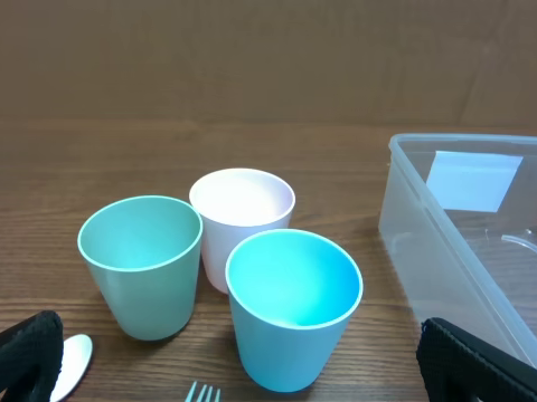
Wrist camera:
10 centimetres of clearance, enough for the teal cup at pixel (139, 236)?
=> yes
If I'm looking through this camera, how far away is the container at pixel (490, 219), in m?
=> about 0.367 metres
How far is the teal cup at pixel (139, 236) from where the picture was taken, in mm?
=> about 276 millimetres
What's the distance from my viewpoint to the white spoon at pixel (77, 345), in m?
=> about 0.250 metres
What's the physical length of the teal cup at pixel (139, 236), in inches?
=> about 3.9 inches
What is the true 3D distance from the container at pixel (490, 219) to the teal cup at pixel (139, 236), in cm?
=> about 34.3 centimetres
